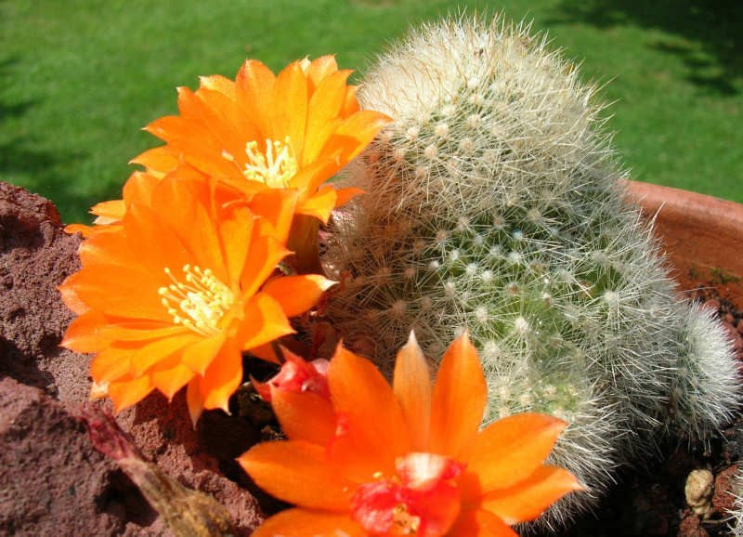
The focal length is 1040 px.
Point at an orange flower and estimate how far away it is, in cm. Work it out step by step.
Location: (405, 453)
Opposite edges: (243, 453), (575, 478)
Span in the image = √((575 − 243)² + (478 − 453)²) = 333 px
True span ≈ 4.2 cm
Distance from the camera = focal length × true span / span in the image = 1040 × 4.2 / 333 = 13.1 cm
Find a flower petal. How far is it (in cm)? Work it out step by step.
Location: (368, 408)
Opposite edges: (337, 347), (393, 474)
Span in the image = √((393 − 337)² + (474 − 347)²) = 139 px
True span ≈ 1.7 cm
Distance from the camera = focal length × true span / span in the image = 1040 × 1.7 / 139 = 12.7 cm
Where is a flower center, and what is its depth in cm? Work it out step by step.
Location: (197, 300)
Opposite edges: (164, 269), (221, 317)
Span in the image = √((221 − 164)² + (317 − 269)²) = 75 px
True span ≈ 1.1 cm
Distance from the camera = focal length × true span / span in the image = 1040 × 1.1 / 75 = 15.3 cm
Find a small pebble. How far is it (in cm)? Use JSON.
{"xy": [700, 492], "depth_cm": 18.5}
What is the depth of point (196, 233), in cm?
14.6
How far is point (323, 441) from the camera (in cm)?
13.2
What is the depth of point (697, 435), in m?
0.195
